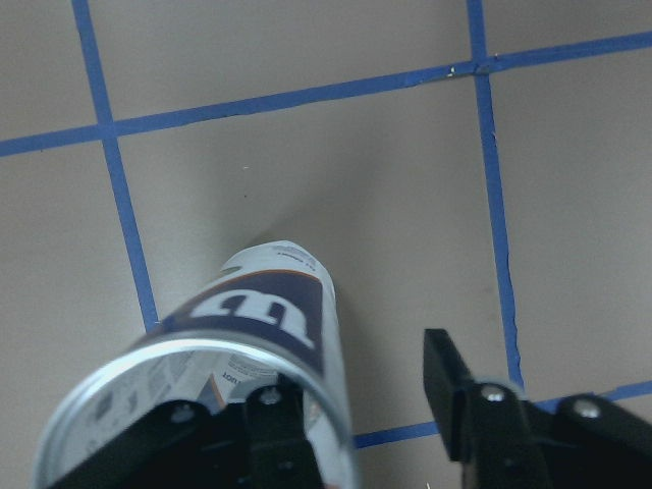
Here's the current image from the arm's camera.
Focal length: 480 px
Tell me whether the spot at (325, 368) is closer to the camera than the spot at (337, 153).
1) No
2) Yes
2
Can you tell me whether the spot at (196, 409) or the spot at (143, 312) is closer to the camera?
1) the spot at (196, 409)
2) the spot at (143, 312)
1
Estimate the distance from the camera to the spot at (66, 37).
1) 49.2 centimetres
2) 82.8 centimetres
3) 29.2 centimetres
3
Find the distance between the spot at (68, 143) and the camera.
1) 29.9 centimetres
2) 43.6 centimetres
1
How far away does the spot at (155, 411) sit from the point where this was shot?
1) 5.4 centimetres
2) 10.7 centimetres
2
I'm wondering how far the spot at (143, 312) is from the spot at (337, 153).
1) 24.3 centimetres
2) 16.5 centimetres
2
